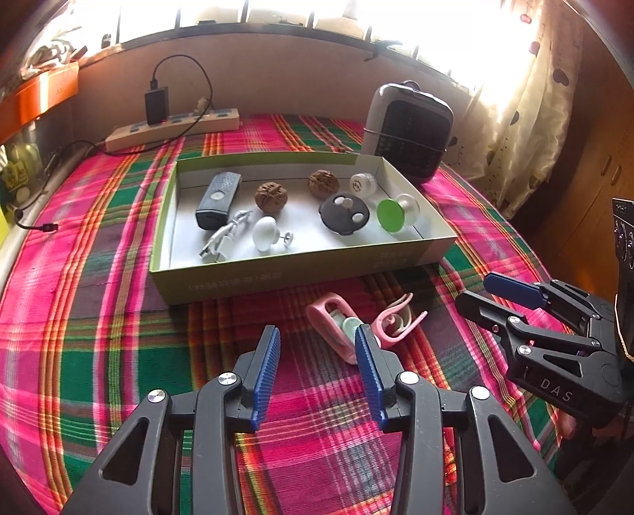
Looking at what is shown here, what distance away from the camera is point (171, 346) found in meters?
0.125

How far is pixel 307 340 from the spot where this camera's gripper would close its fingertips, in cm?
2.1

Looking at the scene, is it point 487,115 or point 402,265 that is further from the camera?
point 487,115

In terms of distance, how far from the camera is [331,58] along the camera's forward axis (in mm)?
383

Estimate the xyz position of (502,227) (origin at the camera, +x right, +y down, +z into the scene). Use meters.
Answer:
(0.312, -0.070, 0.320)

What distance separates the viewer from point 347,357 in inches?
5.55

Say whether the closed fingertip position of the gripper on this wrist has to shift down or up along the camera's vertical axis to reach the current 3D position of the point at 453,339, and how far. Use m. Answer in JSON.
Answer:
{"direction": "down", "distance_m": 0.021}

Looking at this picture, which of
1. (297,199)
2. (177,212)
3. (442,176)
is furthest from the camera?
(442,176)

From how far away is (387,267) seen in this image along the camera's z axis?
0.192 meters

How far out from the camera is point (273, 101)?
0.434m

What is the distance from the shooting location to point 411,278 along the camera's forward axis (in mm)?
199

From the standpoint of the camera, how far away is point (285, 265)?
14.7cm

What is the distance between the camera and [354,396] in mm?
129

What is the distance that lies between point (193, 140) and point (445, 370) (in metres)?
0.436

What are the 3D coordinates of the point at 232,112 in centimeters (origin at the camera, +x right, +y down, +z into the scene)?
(-15.5, -28.6, 35.9)

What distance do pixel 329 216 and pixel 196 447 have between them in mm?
194

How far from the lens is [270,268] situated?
0.474 feet

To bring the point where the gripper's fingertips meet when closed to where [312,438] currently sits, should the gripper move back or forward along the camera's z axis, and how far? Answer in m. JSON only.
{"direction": "back", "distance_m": 0.022}

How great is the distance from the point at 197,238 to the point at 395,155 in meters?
0.256

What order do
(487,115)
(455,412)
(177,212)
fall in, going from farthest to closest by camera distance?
(487,115) → (177,212) → (455,412)

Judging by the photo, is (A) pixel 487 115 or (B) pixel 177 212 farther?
(A) pixel 487 115

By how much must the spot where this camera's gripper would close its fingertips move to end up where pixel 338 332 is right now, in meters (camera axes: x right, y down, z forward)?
(0.012, 0.001, 0.004)

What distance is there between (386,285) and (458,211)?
0.215 m

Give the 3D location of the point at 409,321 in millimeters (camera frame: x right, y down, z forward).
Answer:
(64, 36, 157)

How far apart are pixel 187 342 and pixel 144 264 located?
0.258 feet

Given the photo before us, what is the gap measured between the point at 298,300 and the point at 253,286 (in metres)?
0.032

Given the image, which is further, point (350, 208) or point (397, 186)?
point (397, 186)
